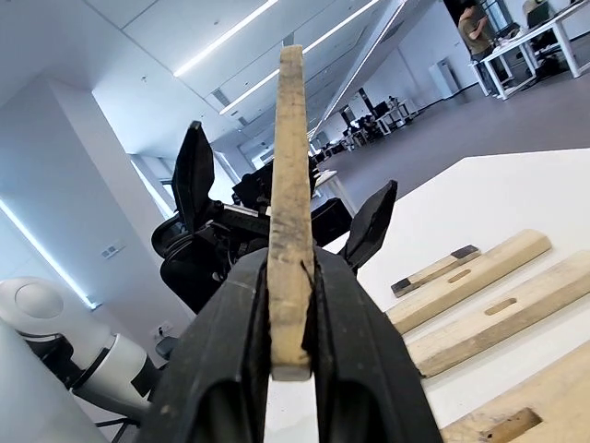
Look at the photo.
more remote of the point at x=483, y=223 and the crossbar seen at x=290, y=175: The point at x=483, y=223.
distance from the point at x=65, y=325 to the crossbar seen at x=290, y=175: 318 mm.
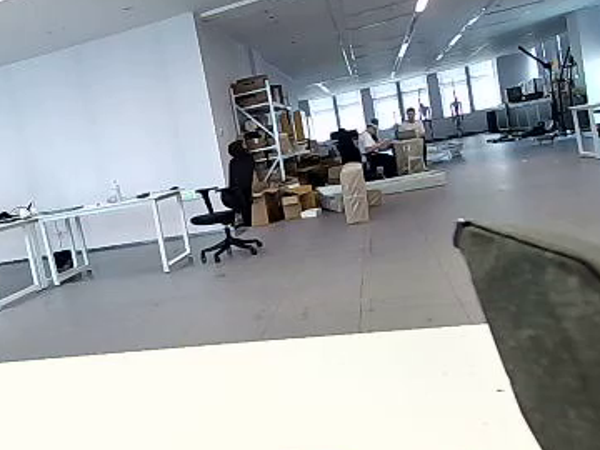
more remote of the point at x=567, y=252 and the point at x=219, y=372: The point at x=219, y=372.
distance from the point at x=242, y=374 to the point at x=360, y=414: 152 mm.
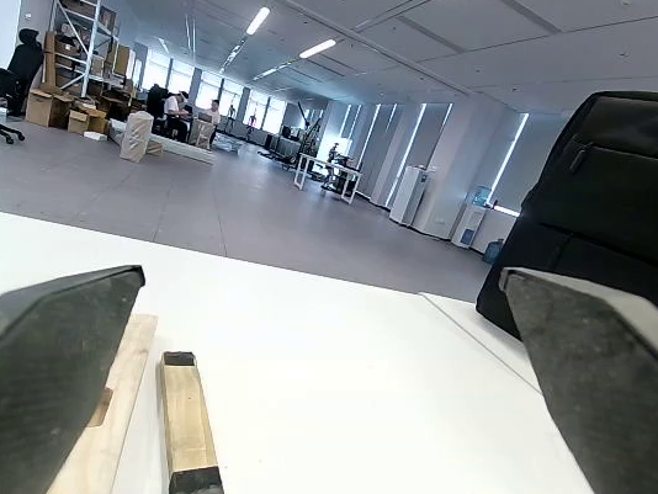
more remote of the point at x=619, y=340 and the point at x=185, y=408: The point at x=185, y=408.
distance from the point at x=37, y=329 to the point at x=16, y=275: 356 mm.
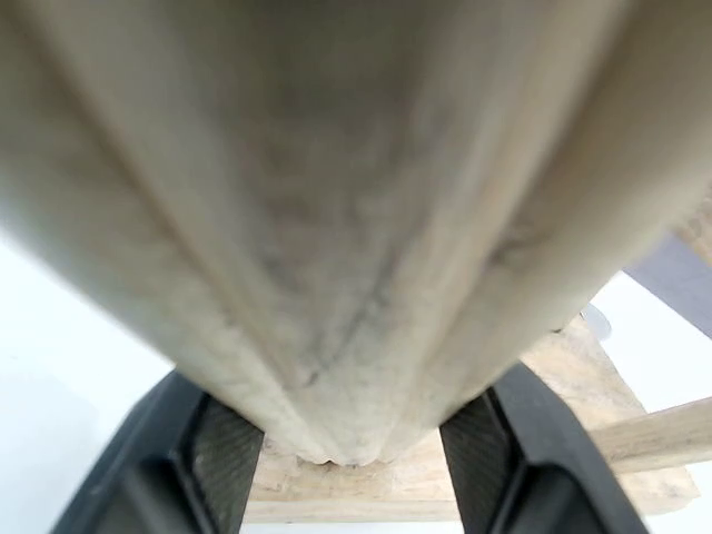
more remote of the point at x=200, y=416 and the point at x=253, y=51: The point at x=200, y=416.
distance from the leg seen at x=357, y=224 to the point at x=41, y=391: 170 mm.
